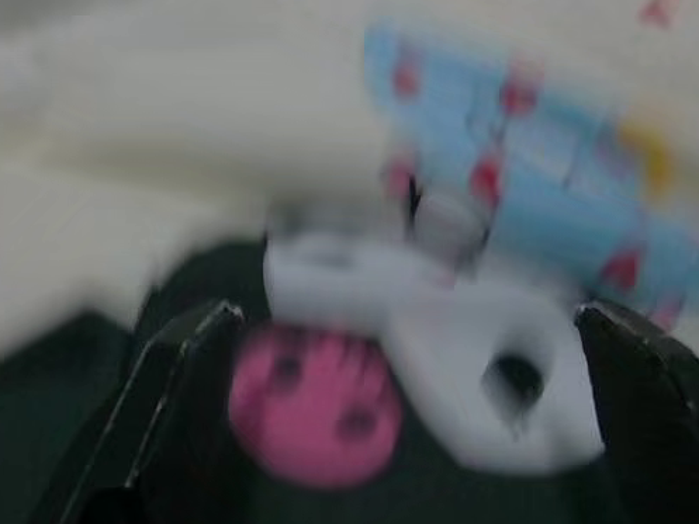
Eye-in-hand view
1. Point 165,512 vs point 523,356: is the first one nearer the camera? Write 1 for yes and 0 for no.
1
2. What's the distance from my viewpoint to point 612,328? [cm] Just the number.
9.4
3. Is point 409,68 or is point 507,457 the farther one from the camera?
point 409,68
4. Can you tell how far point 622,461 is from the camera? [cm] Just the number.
8.5
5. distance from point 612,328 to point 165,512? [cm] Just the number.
7.3
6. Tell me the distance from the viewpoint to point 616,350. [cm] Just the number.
9.1
